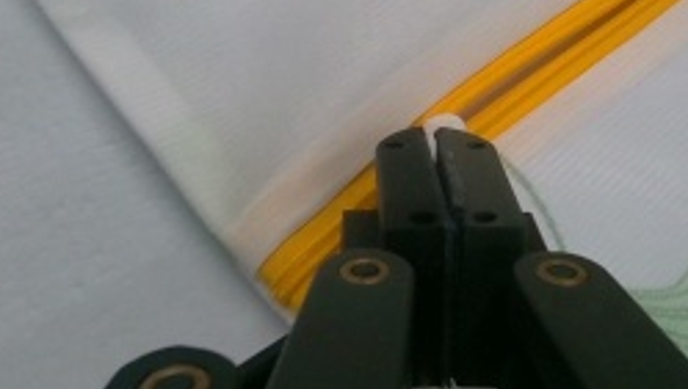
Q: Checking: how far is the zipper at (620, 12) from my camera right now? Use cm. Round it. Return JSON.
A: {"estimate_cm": 15}
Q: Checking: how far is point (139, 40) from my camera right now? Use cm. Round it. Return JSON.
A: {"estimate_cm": 14}
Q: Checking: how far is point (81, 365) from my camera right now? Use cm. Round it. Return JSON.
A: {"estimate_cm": 12}
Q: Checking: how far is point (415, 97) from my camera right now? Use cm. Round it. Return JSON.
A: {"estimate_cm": 13}
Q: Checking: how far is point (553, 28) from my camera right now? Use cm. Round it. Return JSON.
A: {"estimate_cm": 15}
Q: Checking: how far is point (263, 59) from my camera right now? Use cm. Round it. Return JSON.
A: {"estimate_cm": 14}
